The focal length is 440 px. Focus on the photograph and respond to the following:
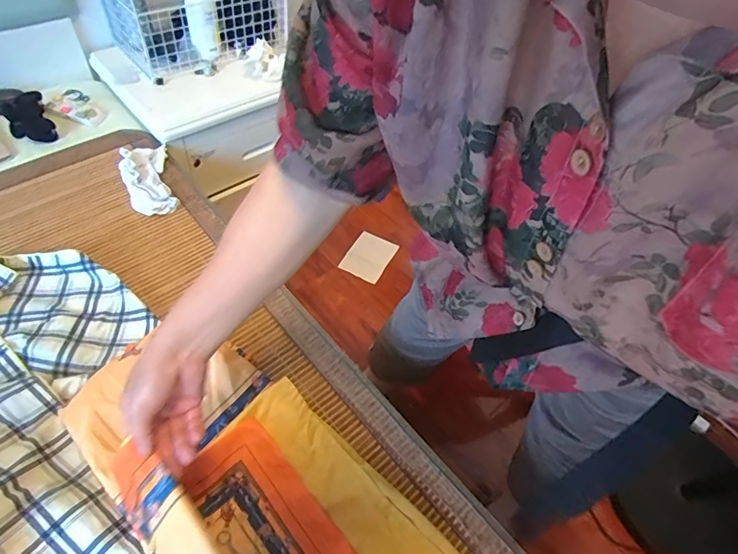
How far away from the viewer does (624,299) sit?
0.888ft

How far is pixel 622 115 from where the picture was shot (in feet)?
0.659

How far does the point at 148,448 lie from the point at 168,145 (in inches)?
28.59

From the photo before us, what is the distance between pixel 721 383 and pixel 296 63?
1.049 feet

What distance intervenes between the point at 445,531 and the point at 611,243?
473 millimetres

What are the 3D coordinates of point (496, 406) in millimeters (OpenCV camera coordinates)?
(330, 339, 1197)

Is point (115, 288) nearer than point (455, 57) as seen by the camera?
No

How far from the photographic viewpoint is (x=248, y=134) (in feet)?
3.602

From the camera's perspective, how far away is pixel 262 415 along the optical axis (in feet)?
1.917

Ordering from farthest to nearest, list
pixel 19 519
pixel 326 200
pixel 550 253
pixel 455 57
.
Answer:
pixel 19 519
pixel 326 200
pixel 550 253
pixel 455 57

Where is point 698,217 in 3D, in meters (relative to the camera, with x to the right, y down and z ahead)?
(0.148, -0.027, 0.214)

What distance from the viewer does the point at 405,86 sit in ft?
0.826

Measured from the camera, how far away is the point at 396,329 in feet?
2.588

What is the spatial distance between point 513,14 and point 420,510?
1.863 feet

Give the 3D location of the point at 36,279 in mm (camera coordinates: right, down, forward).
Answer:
(-566, 4, 706)

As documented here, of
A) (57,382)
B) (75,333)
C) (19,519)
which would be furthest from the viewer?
(75,333)

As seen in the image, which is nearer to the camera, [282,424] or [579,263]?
[579,263]

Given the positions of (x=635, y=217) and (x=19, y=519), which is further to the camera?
(x=19, y=519)

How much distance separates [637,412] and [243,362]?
51.5 cm

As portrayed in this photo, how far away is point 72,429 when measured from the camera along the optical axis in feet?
1.766

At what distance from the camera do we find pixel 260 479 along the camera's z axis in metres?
0.551

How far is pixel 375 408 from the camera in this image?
0.656 m

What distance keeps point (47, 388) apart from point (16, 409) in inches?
1.61
